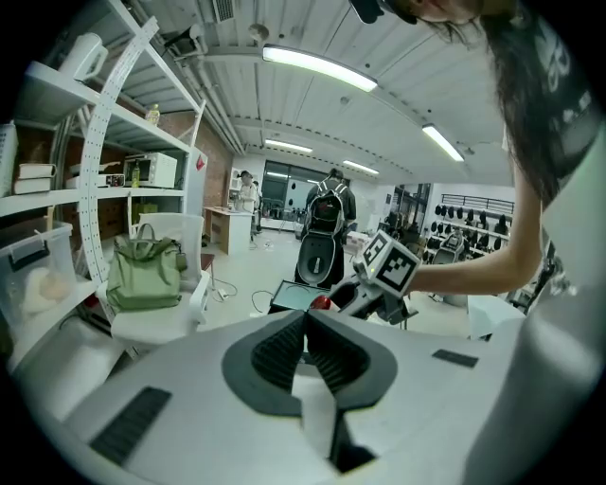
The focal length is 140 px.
In camera coordinates, the point at (326, 217) has a depth of 128 cm.
Seen from the camera, of the point at (410, 325) and the point at (260, 153) the further one is the point at (260, 153).
Relative to the camera, the point at (172, 278) sits at a depth of 60 cm.
In this image, the depth of the point at (211, 165) is roughly 278 cm.
The real-world distance between the point at (211, 165) and the point at (386, 275) is approximately 389 cm.
